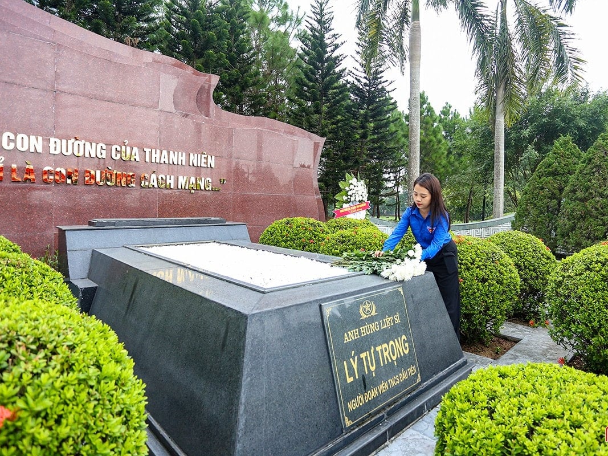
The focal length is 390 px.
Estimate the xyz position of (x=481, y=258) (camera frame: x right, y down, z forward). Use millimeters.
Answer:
(1761, 303, 3802)

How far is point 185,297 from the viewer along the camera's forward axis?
2.34 metres

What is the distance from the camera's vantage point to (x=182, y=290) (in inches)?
94.0

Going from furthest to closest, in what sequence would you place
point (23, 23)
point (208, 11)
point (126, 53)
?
point (208, 11), point (126, 53), point (23, 23)

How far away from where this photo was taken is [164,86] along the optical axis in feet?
21.0

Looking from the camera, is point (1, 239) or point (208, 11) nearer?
point (1, 239)

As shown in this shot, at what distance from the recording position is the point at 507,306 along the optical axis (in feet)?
12.5

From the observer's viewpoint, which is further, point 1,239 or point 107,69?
point 107,69

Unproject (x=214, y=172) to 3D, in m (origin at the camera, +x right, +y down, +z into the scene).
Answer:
(-1.64, -1.01, 7.16)

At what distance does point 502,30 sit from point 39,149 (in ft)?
39.8

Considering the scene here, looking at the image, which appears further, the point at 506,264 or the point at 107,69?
the point at 107,69

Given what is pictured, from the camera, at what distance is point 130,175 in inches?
236

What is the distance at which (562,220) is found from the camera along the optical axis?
960cm

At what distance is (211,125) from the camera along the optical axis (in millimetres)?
7096

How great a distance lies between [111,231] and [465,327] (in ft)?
13.5

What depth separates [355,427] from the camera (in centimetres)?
212

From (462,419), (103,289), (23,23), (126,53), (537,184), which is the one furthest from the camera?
(537,184)

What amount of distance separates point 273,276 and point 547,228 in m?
9.88

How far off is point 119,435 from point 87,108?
5498 millimetres

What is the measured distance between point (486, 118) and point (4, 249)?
1388 centimetres

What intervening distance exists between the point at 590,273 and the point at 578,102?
61.1 ft

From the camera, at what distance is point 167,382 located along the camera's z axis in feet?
7.14

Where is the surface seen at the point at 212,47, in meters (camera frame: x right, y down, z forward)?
(-3.69, -7.33, 15.84)
